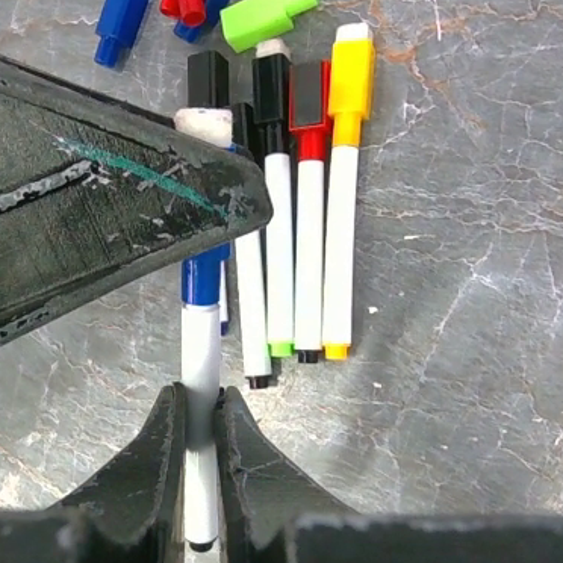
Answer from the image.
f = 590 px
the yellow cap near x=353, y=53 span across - 1.4 cm
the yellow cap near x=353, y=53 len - 4.0 cm
